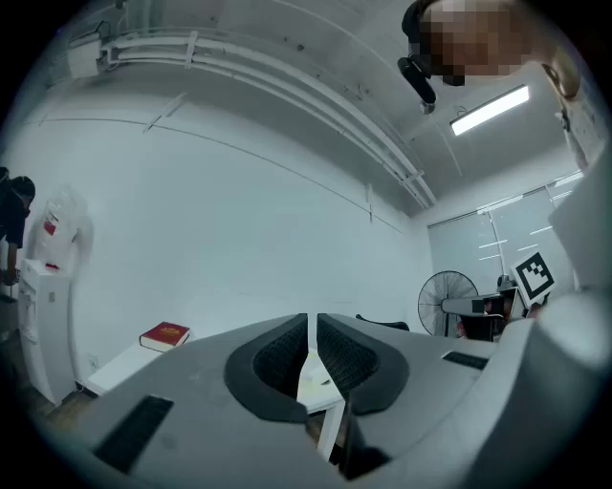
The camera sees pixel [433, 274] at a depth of 198.3 cm.
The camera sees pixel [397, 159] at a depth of 160.5 cm.
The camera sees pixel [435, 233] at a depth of 214.0 cm.
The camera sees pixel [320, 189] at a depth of 139.5 cm.
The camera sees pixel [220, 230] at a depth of 84.0 cm.
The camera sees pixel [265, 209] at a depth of 103.8 cm.
